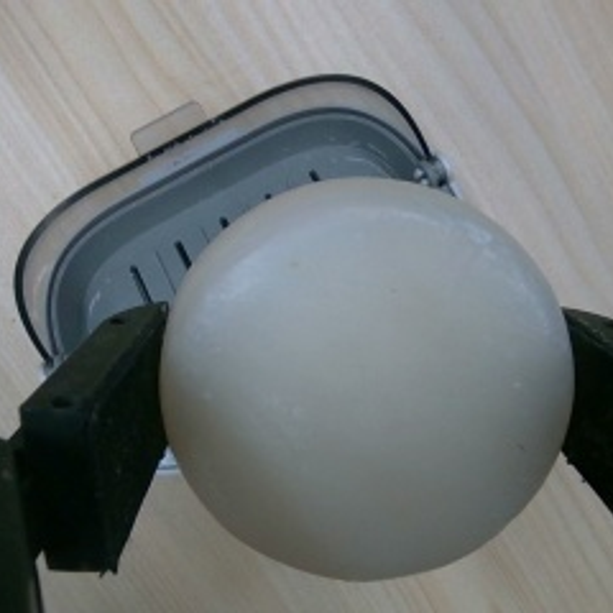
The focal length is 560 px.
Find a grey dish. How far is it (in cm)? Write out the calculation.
Pixel: (139, 241)
Edges: (14, 283), (405, 109)
Apparent size = sqrt((405 - 14)^2 + (283 - 109)^2) = 428 px
Physical size: about 15.4 cm
Distance = focal length * physical size / apparent size = 560 * 15.4 / 428 = 20.1 cm
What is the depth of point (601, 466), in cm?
8.5
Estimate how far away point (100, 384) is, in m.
0.071
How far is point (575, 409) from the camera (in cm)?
9.1
